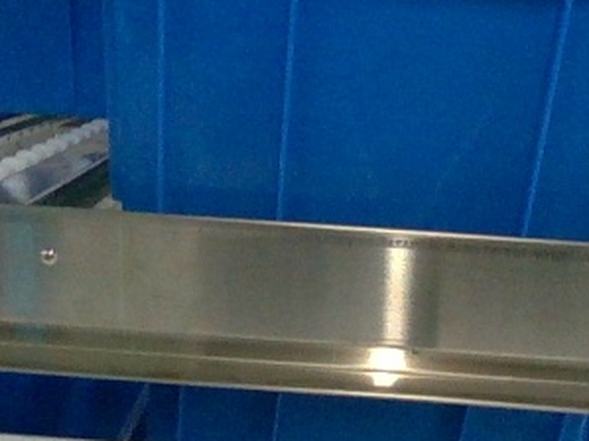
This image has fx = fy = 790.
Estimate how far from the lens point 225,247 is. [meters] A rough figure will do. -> 0.41 m.
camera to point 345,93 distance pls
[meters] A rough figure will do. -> 0.42 m.
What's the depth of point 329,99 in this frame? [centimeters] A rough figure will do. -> 42 cm.
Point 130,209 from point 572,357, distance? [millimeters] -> 260 mm.
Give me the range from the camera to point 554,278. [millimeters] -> 412 mm.
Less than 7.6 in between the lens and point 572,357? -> No.
